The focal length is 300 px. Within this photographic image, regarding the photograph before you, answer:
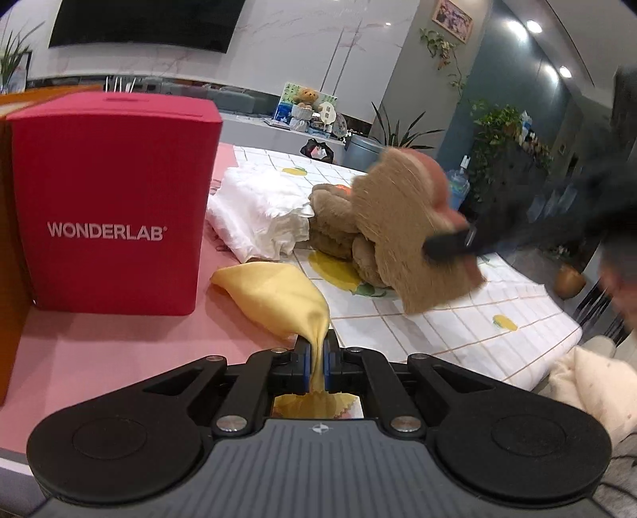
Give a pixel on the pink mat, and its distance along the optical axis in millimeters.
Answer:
(119, 350), 133 millimeters

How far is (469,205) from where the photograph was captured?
268.2 centimetres

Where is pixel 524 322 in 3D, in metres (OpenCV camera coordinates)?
(0.275, 0.076, 0.324)

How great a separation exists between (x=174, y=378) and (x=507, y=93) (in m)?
3.443

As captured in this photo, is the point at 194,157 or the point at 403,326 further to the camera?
the point at 403,326

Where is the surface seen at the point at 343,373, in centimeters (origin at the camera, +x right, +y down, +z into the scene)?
(0.8, 3.7, 9.7)

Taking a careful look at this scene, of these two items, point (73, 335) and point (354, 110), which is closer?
point (73, 335)

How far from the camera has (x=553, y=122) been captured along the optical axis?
267.7 centimetres

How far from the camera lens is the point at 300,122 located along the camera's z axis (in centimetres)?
173.6

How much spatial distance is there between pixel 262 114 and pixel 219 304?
1.909 m

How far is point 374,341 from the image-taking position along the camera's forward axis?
0.698ft

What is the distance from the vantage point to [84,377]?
10.9 cm

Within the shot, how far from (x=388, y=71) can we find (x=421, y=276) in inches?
87.54

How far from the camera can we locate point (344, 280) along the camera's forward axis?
0.879 feet

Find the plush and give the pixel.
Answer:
(405, 230)

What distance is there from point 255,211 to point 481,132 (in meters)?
2.926

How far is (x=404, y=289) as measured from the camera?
0.703ft

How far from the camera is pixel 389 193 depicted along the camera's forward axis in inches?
8.17

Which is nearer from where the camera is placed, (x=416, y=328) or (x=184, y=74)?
(x=416, y=328)

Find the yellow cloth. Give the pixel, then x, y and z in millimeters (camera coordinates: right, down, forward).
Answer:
(274, 294), at (-23, 15, 150)
